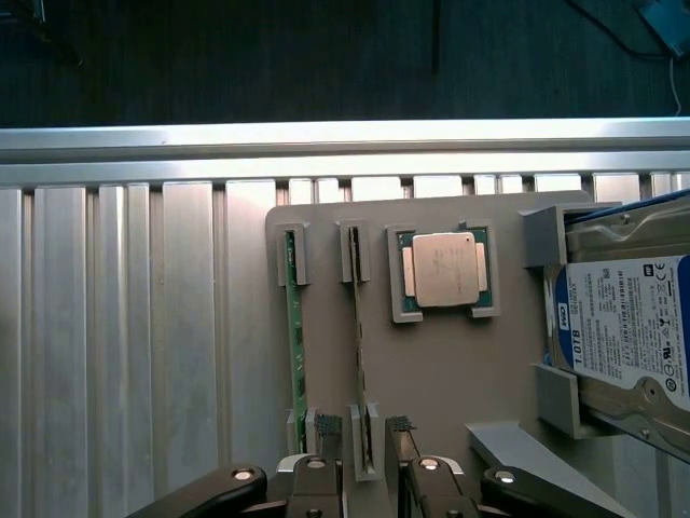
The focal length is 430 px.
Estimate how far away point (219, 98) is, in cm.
111.3
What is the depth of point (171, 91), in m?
1.107
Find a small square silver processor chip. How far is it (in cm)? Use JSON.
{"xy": [444, 258], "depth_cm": 24.9}
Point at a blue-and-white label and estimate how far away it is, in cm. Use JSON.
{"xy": [621, 310], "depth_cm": 19.1}
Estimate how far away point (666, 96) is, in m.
1.195
